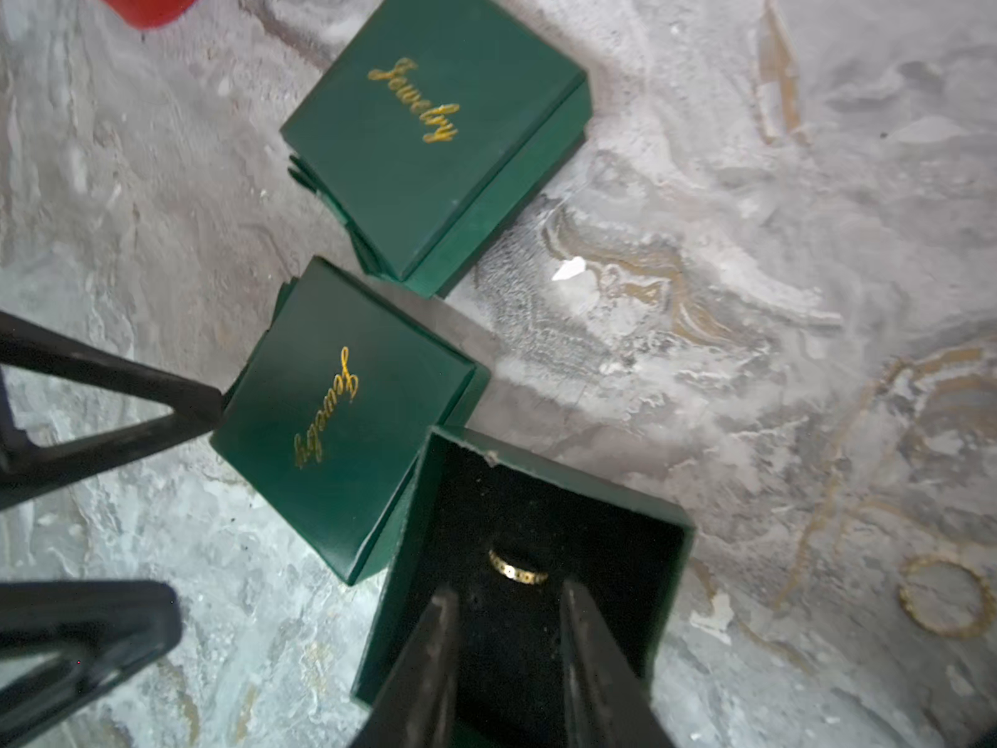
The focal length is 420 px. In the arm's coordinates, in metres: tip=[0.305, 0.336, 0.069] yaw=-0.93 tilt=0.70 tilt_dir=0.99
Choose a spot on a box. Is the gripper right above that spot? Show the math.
Box: at (440, 121)
Spot straight below the gripper: (554, 564)
Offset right in the image: about -0.030 m
Offset up in the image: about 0.134 m
Image right, in the arm's axes = (cos(yaw), sin(yaw)) = (cos(-0.93), sin(-0.93)) = (0.598, -0.802)
Image up, in the arm's axes = (-sin(yaw), cos(yaw)) = (0.802, 0.598)
Move = offset right * image right + offset up * image up = -0.030 * (0.598, -0.802) + 0.134 * (0.802, 0.598) = (0.090, 0.104) m
Goal = tip + move = (0.305, 0.336) + (0.090, 0.104) = (0.395, 0.440) m
Length of the move = sqrt(0.090^2 + 0.104^2) = 0.138 m
Lined up (within 0.02 m)? 0.138 >= 0.02, so no
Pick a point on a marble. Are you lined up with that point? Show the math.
Marble: at (833, 348)
Spot straight below the gripper: (554, 564)
Offset right in the image: about 0.089 m
Offset up in the image: about 0.064 m
Image right, in the arm's axes = (cos(yaw), sin(yaw)) = (cos(-0.93), sin(-0.93)) = (0.598, -0.802)
Image up, in the arm's axes = (-sin(yaw), cos(yaw)) = (0.802, 0.598)
Move = offset right * image right + offset up * image up = 0.089 * (0.598, -0.802) + 0.064 * (0.802, 0.598) = (0.105, -0.033) m
Goal = tip + move = (0.305, 0.336) + (0.105, -0.033) = (0.410, 0.303) m
Length of the move = sqrt(0.105^2 + (-0.033)^2) = 0.110 m
Lined up (within 0.02 m)? 0.110 >= 0.02, so no
